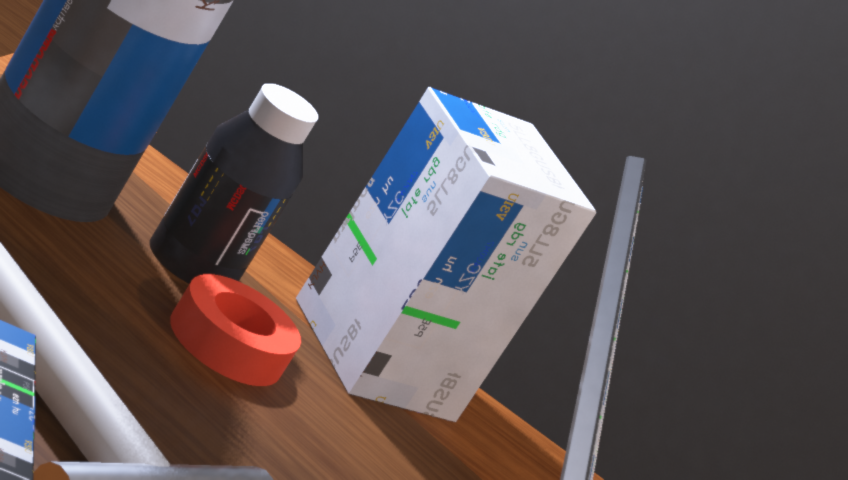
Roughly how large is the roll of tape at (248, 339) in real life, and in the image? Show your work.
Actual size ≈ 5.6 cm
Endpoints: (182, 297), (287, 363)
Size in pixels = √((287 − 182)² + (363 − 297)²) = 124 px
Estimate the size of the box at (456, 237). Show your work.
Actual size ≈ 15.8 cm
Endpoints: (357, 395), (529, 123)
Size in pixels = √((529 − 357)² + (395 − 123)²) = 322 px
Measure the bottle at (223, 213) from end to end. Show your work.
Actual size ≈ 10.3 cm
Endpoints: (183, 280), (295, 93)
Size in pixels = √((295 − 183)² + (280 − 93)²) = 218 px
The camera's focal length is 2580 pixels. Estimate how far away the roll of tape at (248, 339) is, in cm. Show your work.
Distance from the camera = focal length × actual size / size in pixels = 2580 × 5.6 / 124 = 116.5 cm
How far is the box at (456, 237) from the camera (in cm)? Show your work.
Distance from the camera = focal length × actual size / size in pixels = 2580 × 15.8 / 322 = 126.6 cm
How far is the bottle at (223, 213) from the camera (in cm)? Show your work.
Distance from the camera = focal length × actual size / size in pixels = 2580 × 10.3 / 218 = 121.9 cm
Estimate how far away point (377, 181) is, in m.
1.239
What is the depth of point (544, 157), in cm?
122.9
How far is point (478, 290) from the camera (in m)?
1.206
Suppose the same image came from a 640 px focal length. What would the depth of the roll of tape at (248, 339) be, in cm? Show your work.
Distance from the camera = focal length × actual size / size in pixels = 640 × 5.6 / 124 = 28.9 cm
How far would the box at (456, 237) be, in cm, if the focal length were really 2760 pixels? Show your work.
Distance from the camera = focal length × actual size / size in pixels = 2760 × 15.8 / 322 = 135.4 cm
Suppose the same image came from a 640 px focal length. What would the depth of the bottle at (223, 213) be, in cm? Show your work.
Distance from the camera = focal length × actual size / size in pixels = 640 × 10.3 / 218 = 30.2 cm
